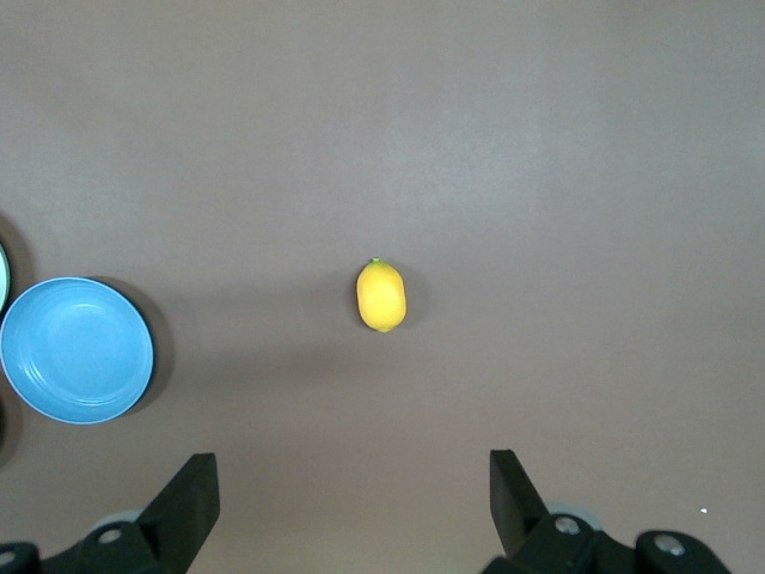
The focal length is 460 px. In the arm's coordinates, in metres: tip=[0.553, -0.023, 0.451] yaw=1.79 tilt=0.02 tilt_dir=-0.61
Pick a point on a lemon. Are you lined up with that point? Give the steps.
Lemon: pixel (380, 295)
Where the gripper would land: (378, 295)
Gap right in the image ~ 0.002 m
Gap up in the image ~ 0.000 m
Image right, in the arm's axes = (cos(yaw), sin(yaw)) = (cos(1.79), sin(1.79)) = (-0.217, 0.976)
Image up, in the arm's axes = (-sin(yaw), cos(yaw)) = (-0.976, -0.217)
Move = gap right * image right + gap up * image up = 0.002 * (-0.217, 0.976) + 0.000 * (-0.976, -0.217) = (0.000, 0.002) m
Target = tip + move = (0.553, -0.023) + (0.000, 0.002) = (0.553, -0.021) m
Length of the move = sqrt(0.000**2 + 0.002**2) = 0.002 m
Lined up (within 0.02 m)? 0.002 < 0.02, so yes
